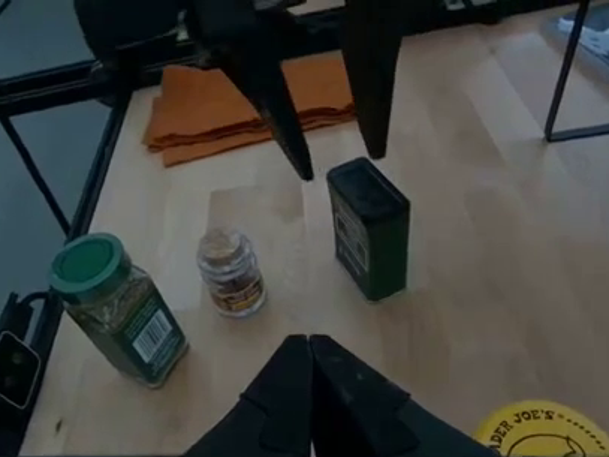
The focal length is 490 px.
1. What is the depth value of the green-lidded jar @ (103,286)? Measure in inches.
10.4
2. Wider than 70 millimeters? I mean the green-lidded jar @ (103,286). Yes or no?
No
